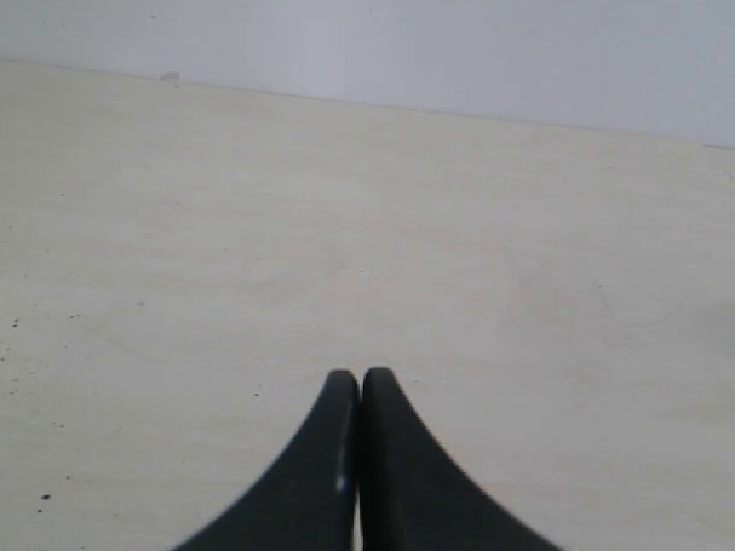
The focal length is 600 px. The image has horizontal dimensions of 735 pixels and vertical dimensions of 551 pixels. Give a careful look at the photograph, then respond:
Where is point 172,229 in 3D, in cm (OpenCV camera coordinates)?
(-14.7, -3.5, 45.1)

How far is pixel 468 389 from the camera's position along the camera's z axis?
14.06 inches

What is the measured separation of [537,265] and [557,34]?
30.4cm

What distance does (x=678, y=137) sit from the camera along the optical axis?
69.9 centimetres

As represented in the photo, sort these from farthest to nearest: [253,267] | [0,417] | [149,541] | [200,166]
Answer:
[200,166], [253,267], [0,417], [149,541]

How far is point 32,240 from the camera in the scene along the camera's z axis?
0.421 meters

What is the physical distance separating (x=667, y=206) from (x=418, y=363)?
342 mm

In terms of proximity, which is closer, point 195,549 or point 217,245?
point 195,549

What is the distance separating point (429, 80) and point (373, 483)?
2.066 ft

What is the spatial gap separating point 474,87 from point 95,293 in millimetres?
466

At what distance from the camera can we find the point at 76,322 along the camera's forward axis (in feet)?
1.194

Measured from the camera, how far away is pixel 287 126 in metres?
0.617

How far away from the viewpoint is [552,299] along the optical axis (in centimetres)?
43.5

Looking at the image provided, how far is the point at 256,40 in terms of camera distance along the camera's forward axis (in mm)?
642

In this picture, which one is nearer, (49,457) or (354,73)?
(49,457)

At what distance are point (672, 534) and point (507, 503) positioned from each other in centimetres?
8.0

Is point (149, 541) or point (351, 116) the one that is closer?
point (149, 541)

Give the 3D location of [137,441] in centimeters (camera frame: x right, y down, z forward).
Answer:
(-11.6, 8.3, 30.6)

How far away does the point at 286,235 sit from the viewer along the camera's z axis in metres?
0.461

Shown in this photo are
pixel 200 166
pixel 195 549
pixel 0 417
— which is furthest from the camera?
pixel 200 166

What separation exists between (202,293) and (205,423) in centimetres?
10.5

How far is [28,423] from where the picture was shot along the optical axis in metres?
0.307

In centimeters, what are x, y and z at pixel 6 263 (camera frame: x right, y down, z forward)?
(-23.9, -0.8, 39.9)
